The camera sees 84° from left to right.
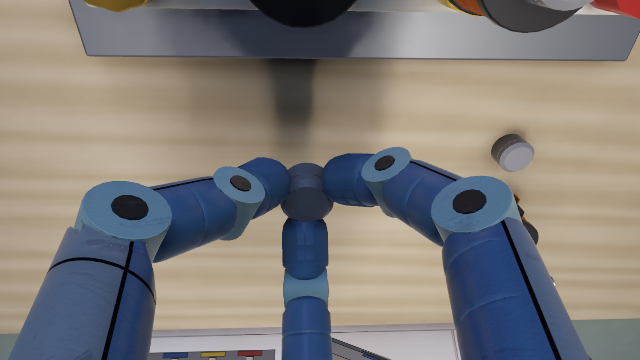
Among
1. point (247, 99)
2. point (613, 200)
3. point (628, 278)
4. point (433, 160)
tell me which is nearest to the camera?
point (247, 99)

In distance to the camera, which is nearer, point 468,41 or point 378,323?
point 468,41

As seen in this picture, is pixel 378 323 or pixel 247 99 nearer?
pixel 247 99

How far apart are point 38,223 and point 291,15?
24.1 cm

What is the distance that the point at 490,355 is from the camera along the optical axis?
2.14 inches

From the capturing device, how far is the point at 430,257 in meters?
0.269

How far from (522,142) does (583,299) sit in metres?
0.192

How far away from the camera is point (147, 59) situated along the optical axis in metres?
0.183

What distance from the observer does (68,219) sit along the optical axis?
0.776 feet

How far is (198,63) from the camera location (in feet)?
0.606

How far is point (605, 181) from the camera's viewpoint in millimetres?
236

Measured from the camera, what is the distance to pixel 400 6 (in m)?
0.143

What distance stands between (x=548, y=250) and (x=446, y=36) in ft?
0.630

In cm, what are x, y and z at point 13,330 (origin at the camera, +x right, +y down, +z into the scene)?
(-25.5, 12.5, 29.7)

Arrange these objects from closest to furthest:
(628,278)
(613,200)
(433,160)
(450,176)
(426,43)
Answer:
(450,176) → (426,43) → (433,160) → (613,200) → (628,278)

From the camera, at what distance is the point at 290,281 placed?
0.132 metres

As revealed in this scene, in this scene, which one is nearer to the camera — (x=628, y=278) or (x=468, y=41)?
(x=468, y=41)

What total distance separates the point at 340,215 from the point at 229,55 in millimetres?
124

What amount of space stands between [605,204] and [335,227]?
18.7cm

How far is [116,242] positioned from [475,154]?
206 millimetres

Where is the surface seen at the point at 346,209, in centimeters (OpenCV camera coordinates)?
(1.8, 2.0, 24.1)

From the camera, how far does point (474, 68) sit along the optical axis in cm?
19.2

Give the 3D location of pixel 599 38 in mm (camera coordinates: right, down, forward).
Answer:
(138, -70, 176)
